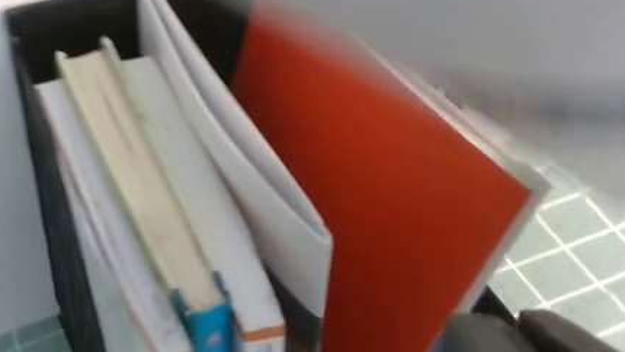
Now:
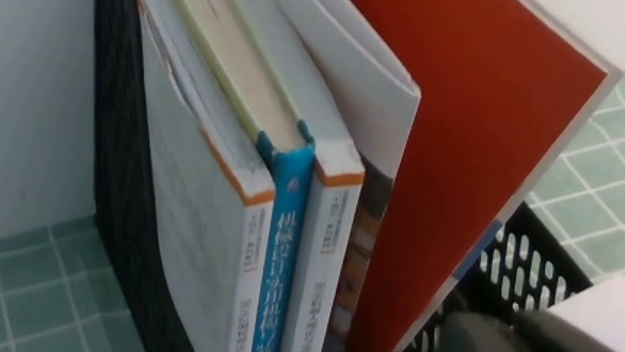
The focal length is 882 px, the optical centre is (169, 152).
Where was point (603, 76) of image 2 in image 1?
[528, 193]
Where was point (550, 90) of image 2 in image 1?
[478, 203]
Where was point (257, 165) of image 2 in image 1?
[174, 323]
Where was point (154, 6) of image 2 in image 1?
[69, 143]
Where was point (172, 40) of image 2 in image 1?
[88, 181]
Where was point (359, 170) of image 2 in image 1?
[279, 322]
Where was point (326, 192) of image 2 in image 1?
[248, 346]
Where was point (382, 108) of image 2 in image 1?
[299, 251]
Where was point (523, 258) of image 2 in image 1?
hidden
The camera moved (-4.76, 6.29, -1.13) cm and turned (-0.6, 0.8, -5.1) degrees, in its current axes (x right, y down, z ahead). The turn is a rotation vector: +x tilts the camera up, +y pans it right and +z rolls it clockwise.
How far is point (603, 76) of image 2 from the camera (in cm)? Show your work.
In image 1: (528, 193)
Lens distortion: small
With the camera's turn undone = (528, 193) rotated by (0.6, -0.8, 5.1) degrees = (509, 215)
Disparity in y = 215 - 76 = 139 px
Pixels from centre = 215 - 152 = 63 px
Depth = (focal length * move down - pixels from centre * move ahead) / disparity = (882 * 6.29 - 63 * (-1.13)) / 139 = (5547.78 - (-71.19)) / 139 = 5618.97 / 139 = 40.4 cm
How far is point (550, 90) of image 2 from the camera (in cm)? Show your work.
In image 1: (478, 203)
Lens distortion: small
With the camera's turn undone = (478, 203) rotated by (0.6, -0.8, 5.1) degrees = (459, 220)
Disparity in y = 220 - 90 = 130 px
Pixels from centre = 220 - 152 = 68 px
Depth = (focal length * move down - pixels from centre * move ahead) / disparity = (882 * 6.29 - 68 * (-1.13)) / 130 = (5547.78 - (-76.84)) / 130 = 5624.62 / 130 = 43.3 cm
